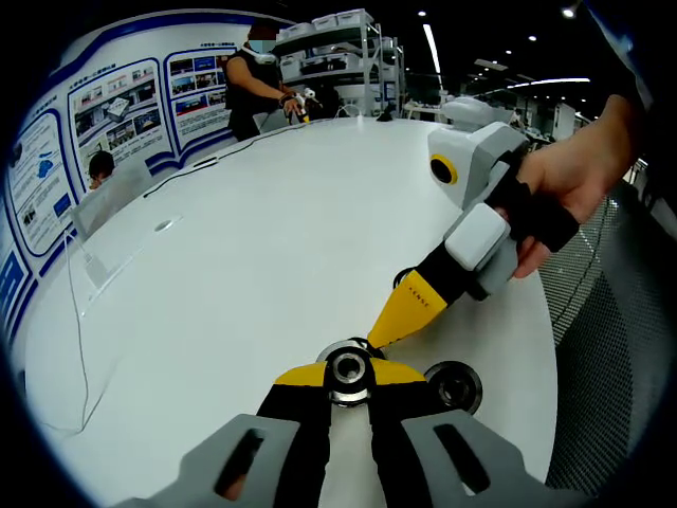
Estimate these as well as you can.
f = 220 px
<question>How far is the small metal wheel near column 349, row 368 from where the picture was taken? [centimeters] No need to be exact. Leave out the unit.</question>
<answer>12</answer>
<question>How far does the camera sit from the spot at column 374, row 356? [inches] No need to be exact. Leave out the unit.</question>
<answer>5</answer>
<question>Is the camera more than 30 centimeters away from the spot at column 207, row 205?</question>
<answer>yep</answer>
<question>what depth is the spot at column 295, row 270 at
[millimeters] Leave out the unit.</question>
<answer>217</answer>
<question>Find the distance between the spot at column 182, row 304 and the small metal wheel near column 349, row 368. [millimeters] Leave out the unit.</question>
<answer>186</answer>
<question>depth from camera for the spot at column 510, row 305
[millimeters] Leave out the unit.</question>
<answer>162</answer>
